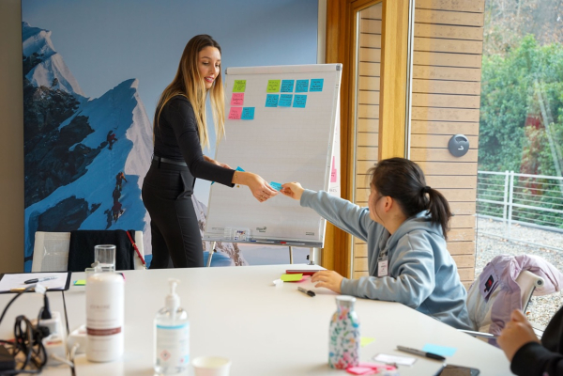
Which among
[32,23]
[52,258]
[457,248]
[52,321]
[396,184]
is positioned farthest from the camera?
[32,23]

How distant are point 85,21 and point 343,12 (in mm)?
1987

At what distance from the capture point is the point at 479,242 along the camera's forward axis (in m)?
3.14

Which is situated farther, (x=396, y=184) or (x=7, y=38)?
(x=7, y=38)

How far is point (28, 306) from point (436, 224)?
1.40m

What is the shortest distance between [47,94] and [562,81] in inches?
130

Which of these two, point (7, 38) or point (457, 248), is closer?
point (457, 248)

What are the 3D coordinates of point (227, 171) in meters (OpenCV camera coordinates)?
(-0.27, -0.08, 2.73)

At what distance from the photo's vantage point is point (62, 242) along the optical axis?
109 inches

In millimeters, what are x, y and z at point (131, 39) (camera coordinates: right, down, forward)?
(-1123, -1109, 4148)

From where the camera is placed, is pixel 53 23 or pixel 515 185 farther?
pixel 53 23

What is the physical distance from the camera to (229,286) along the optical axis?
2.03 meters

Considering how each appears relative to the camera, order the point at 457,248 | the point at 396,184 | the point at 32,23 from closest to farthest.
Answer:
the point at 396,184 < the point at 457,248 < the point at 32,23

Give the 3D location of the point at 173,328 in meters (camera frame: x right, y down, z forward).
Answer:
(-0.22, 0.28, 1.12)

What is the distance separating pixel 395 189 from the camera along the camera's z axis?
6.87 ft

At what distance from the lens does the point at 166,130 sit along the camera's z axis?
2830 mm

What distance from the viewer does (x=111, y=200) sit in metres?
4.14

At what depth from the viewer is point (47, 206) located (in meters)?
4.01

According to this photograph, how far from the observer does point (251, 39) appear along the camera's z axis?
14.4 feet

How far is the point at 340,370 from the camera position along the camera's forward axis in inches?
48.4

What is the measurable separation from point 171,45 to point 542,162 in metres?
2.80

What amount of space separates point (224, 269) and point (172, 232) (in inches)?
22.6

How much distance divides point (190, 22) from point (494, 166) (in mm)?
2522
